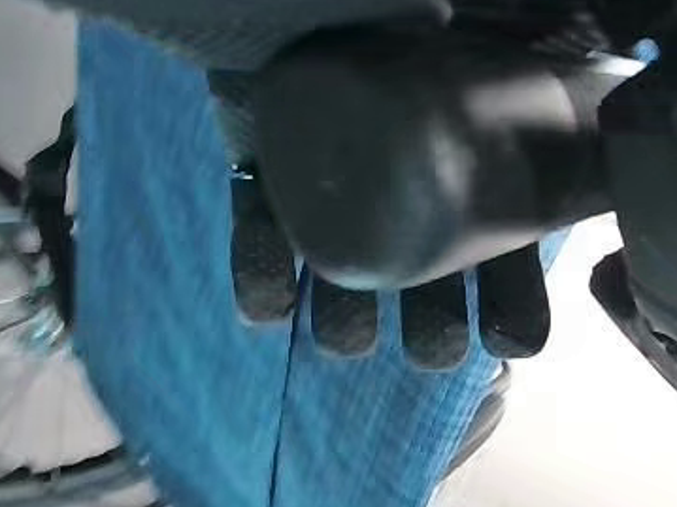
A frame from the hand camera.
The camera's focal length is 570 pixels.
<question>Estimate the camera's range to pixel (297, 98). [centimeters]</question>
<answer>7.3 centimeters</answer>
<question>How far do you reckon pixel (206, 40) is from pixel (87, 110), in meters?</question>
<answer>0.389 meters</answer>
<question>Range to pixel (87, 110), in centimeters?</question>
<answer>41.8 centimeters</answer>
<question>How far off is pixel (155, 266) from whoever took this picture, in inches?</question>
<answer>15.2 inches</answer>
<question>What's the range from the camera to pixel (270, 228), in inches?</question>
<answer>5.0 inches</answer>
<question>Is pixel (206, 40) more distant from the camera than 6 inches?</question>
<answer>no</answer>
